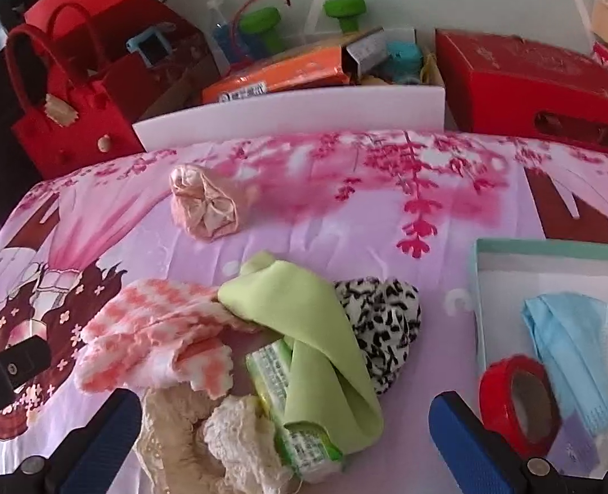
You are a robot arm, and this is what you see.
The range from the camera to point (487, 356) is 6.9 inches.
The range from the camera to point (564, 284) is 7.6 inches.
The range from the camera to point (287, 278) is 6.8 inches.
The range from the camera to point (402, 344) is 6.7 inches.
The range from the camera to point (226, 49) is 22.6 inches.
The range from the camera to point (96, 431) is 2.7 inches.
